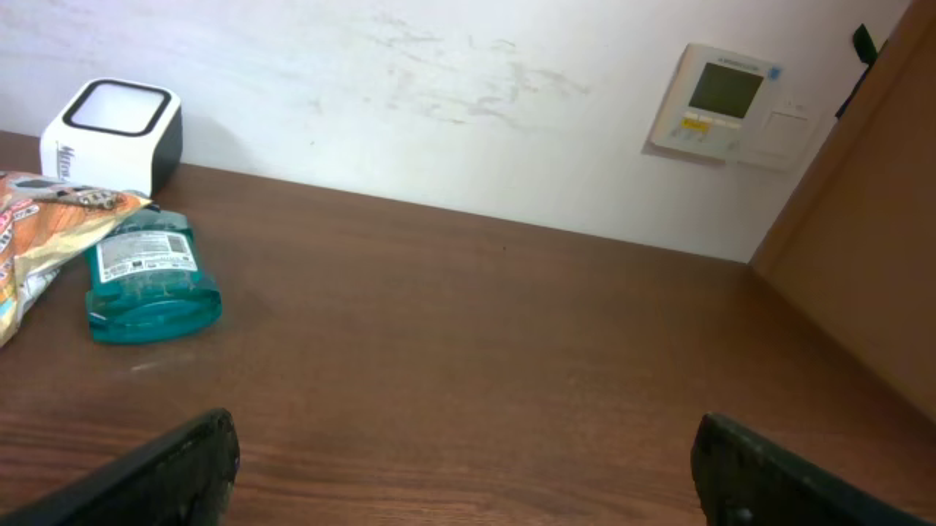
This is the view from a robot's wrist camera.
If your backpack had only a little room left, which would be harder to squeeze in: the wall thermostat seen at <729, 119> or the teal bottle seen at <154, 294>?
the wall thermostat

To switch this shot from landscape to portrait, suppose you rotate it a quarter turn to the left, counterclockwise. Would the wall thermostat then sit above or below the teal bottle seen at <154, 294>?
above

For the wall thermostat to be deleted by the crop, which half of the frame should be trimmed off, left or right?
right

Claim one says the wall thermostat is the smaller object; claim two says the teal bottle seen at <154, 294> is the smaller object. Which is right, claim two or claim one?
claim two

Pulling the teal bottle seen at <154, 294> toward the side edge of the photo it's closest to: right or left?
left

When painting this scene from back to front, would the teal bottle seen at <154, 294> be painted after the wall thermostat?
yes

